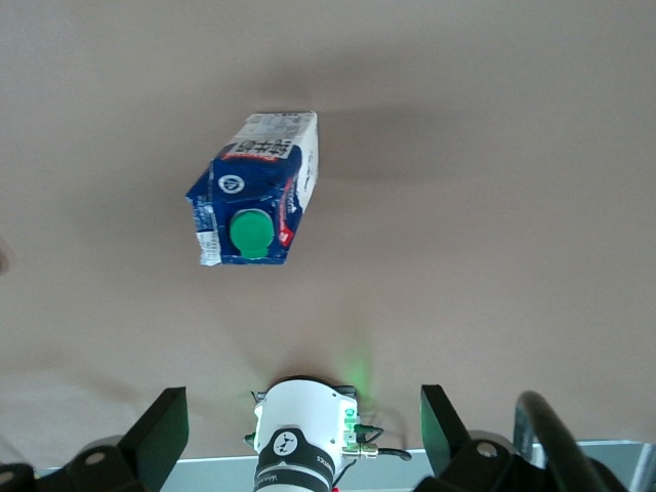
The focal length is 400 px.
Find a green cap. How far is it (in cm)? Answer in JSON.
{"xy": [251, 226], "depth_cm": 29.1}
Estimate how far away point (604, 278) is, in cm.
52.6
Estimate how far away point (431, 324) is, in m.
0.595
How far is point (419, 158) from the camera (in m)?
0.459
